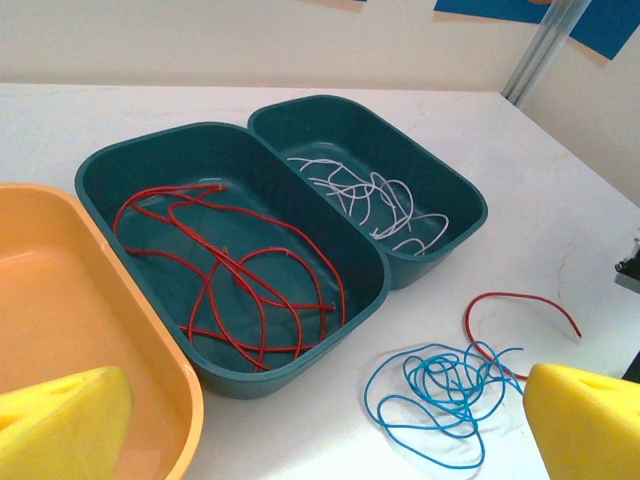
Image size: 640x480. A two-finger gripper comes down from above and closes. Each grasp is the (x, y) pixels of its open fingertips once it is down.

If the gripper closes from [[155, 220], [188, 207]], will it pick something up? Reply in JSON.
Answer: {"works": false, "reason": "slips"}

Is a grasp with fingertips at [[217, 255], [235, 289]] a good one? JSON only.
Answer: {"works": false, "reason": "finger_hits_object"}

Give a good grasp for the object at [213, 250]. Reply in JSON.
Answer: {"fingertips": [[206, 278], [239, 261]]}

